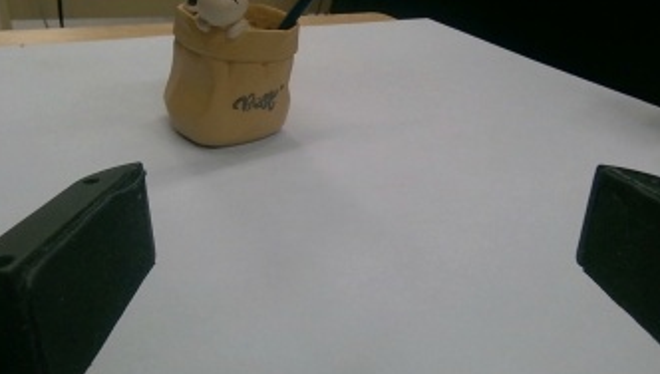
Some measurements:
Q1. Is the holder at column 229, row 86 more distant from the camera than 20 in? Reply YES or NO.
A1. NO

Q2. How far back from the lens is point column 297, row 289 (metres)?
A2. 0.198 m

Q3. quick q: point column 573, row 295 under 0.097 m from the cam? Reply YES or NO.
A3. NO

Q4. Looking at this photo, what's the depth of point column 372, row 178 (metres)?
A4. 0.287 m

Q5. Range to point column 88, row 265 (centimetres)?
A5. 6.8 cm

